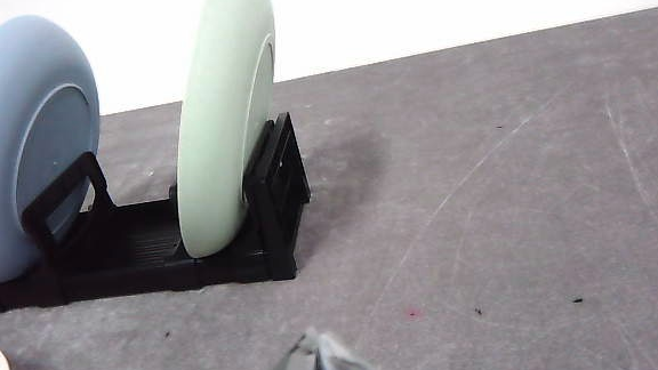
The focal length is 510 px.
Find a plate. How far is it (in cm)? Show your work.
Location: (24, 101)
Opposite edges: (21, 17), (21, 273)
Apparent span = 273 - 17 = 256 px
True span ≈ 17.6 cm
Depth = focal length · true span / apparent span = 510 · 17.6 / 256 = 35.1 cm
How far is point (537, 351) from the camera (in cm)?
26.2
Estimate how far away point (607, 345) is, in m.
0.255
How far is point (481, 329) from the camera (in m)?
0.282
